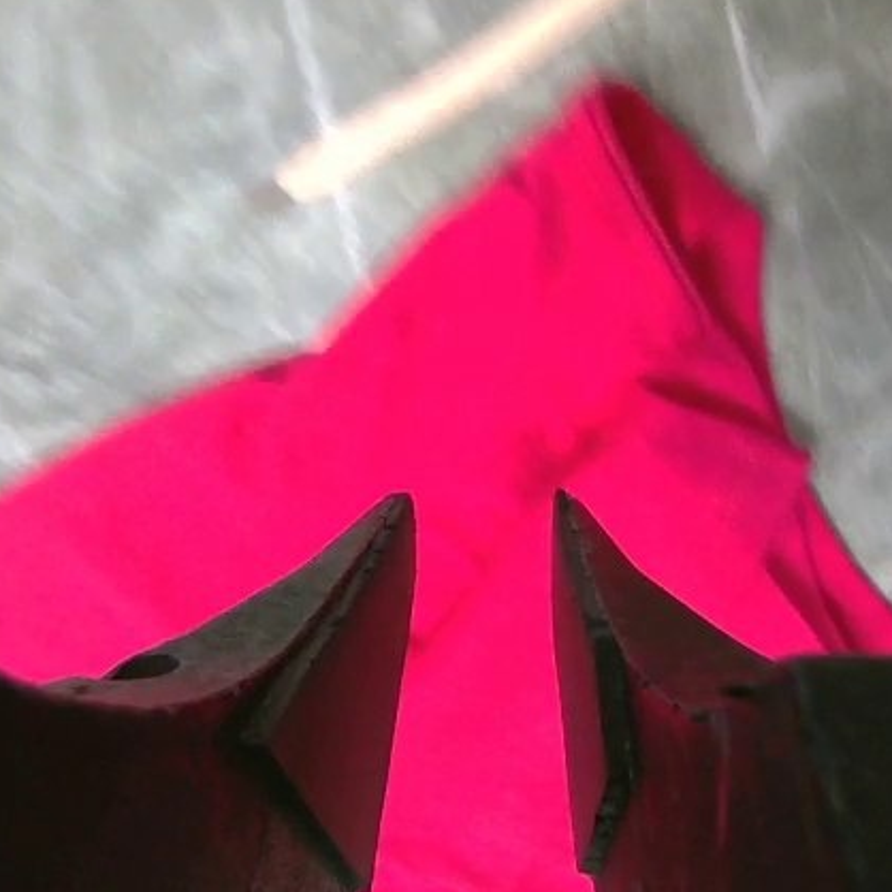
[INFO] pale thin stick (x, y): (x=494, y=54)
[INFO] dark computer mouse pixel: not in frame
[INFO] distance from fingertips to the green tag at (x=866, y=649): not found
